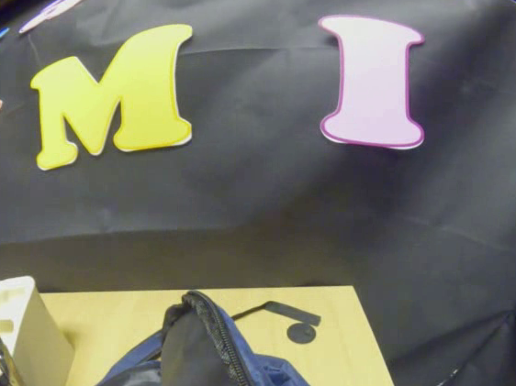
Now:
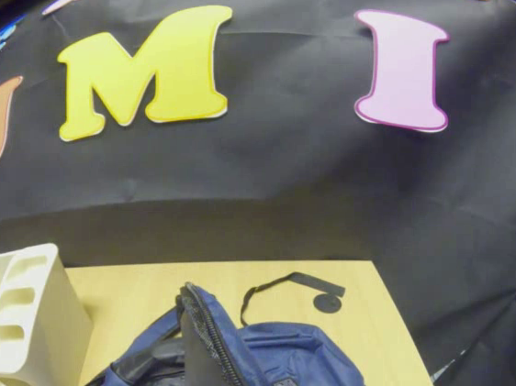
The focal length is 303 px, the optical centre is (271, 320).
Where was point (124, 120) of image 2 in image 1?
[95, 149]
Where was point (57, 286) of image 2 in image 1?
[36, 315]
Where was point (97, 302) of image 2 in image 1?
[78, 328]
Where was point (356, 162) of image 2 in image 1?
[327, 186]
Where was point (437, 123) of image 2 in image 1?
[412, 138]
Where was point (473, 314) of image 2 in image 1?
[460, 337]
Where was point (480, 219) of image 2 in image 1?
[465, 239]
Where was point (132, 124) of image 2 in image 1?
[103, 153]
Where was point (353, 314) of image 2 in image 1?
[326, 344]
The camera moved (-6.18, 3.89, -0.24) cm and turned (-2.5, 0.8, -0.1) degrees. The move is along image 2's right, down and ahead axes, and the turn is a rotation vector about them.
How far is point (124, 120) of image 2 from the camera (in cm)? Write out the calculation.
Match in image 1: (95, 149)
Lens distortion: too large to triangulate
Estimated depth ~ 39.3 cm
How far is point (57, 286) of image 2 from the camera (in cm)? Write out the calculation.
Match in image 1: (36, 315)
Lens distortion: too large to triangulate
Estimated depth ~ 39.3 cm
